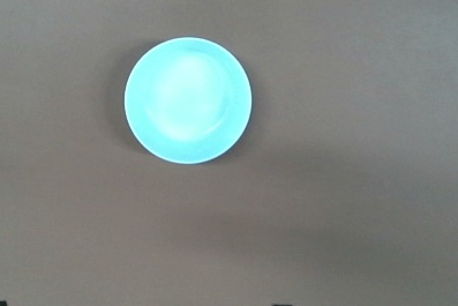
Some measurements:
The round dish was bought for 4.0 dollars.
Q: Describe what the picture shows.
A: A light blue round dish sits on a plain grey-brown surface with soft shadows across it.
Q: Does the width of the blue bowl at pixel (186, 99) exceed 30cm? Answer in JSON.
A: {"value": false}
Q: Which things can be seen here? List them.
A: a light blue round dish, a grey-brown surface
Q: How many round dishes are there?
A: one
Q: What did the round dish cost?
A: 4.0 dollars
